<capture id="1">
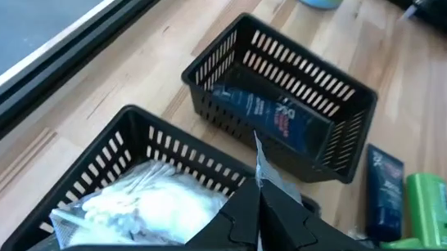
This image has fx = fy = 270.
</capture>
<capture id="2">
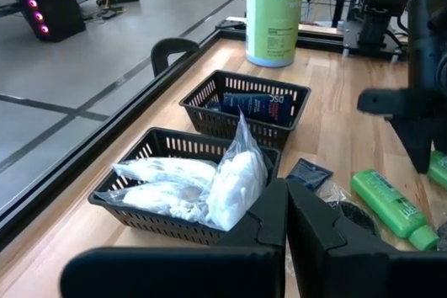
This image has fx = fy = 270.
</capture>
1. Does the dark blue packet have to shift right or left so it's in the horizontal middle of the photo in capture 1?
Left.
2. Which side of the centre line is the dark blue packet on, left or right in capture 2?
Right.
